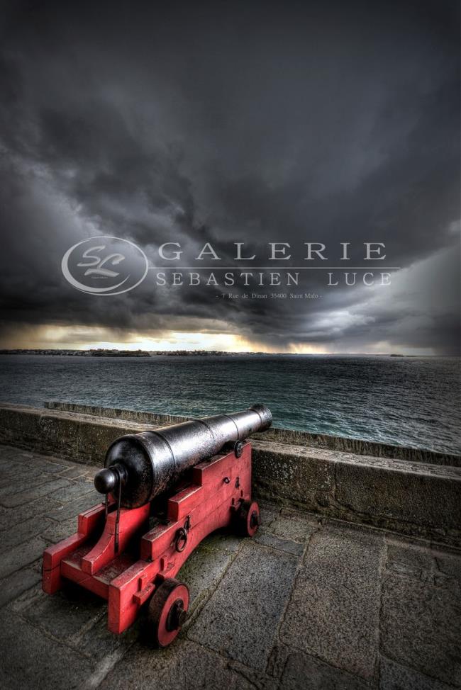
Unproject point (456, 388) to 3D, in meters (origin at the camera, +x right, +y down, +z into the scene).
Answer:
(41.74, 8.06, 56.53)

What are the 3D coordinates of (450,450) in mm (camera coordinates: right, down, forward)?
(15049, 7197, 20906)

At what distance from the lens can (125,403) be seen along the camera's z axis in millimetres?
38219

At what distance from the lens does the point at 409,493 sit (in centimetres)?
288

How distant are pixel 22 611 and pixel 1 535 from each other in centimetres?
111

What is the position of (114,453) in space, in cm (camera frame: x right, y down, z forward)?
(-75, 70, 197)

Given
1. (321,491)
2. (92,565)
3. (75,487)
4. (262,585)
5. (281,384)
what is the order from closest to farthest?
(92,565) < (262,585) < (321,491) < (75,487) < (281,384)

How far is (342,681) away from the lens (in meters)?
1.58

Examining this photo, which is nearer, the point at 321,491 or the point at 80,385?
the point at 321,491

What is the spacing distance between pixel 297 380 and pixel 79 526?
69.1 meters

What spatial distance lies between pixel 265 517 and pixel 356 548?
0.89 meters

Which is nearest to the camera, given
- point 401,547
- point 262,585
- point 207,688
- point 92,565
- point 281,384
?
point 207,688

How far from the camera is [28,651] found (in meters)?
1.70

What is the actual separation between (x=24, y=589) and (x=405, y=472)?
3.25 m

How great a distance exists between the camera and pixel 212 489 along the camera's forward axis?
2514mm

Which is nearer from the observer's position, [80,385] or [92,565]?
[92,565]

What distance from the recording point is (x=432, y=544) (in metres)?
2.73

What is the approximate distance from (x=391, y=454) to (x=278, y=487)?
1.47 m

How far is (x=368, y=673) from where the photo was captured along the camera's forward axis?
5.33ft

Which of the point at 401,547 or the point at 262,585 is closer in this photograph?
the point at 262,585

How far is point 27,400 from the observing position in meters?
42.7

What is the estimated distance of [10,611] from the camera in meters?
1.98

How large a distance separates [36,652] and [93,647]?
0.30m
